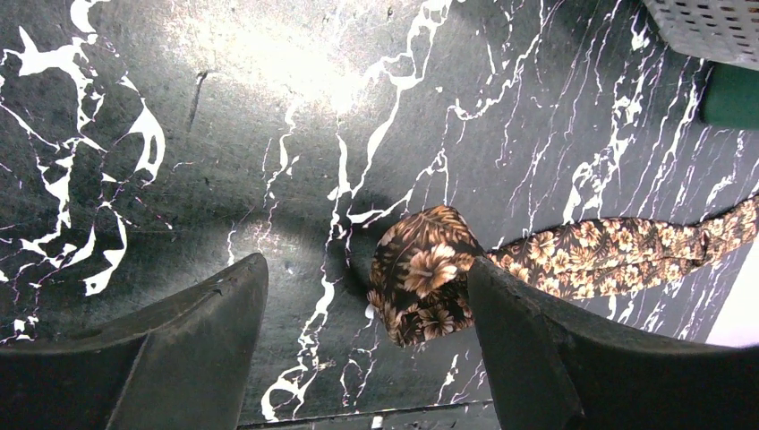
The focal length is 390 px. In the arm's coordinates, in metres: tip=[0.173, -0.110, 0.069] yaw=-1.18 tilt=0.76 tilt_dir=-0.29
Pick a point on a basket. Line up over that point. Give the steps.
Basket: pixel (707, 27)
Spot straight below the gripper: (308, 223)
Offset right in the image ≈ 0.269 m
Offset up in the image ≈ 0.108 m
Image right, in the arm's axes = (cos(yaw), sin(yaw)) = (cos(-1.18), sin(-1.18)) = (0.381, -0.925)
Image up, in the arm's axes = (-sin(yaw), cos(yaw)) = (0.925, 0.381)
Move = offset right · image right + offset up · image up = 0.269 · (0.381, -0.925) + 0.108 · (0.925, 0.381) = (0.202, -0.208) m
Target = tip + move = (0.173, -0.110) + (0.202, -0.208) = (0.375, -0.318) m
Length of the move = √(0.202² + (-0.208)²) = 0.290 m
Lined up before moving (within 0.02 m)? 0.290 ≥ 0.02, so no
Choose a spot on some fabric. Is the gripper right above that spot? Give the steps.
Fabric: pixel (589, 259)
Spot straight below the gripper: (308, 223)
Offset right in the image ≈ 0.251 m
Offset up in the image ≈ -0.072 m
Image right, in the arm's axes = (cos(yaw), sin(yaw)) = (cos(-1.18), sin(-1.18)) = (0.381, -0.925)
Image up, in the arm's axes = (-sin(yaw), cos(yaw)) = (0.925, 0.381)
Move = offset right · image right + offset up · image up = 0.251 · (0.381, -0.925) + (-0.072) · (0.925, 0.381) = (0.029, -0.260) m
Target = tip + move = (0.173, -0.110) + (0.029, -0.260) = (0.202, -0.370) m
Length of the move = √(0.029² + (-0.260)²) = 0.262 m
Lined up (within 0.02 m)? 0.262 ≥ 0.02, so no
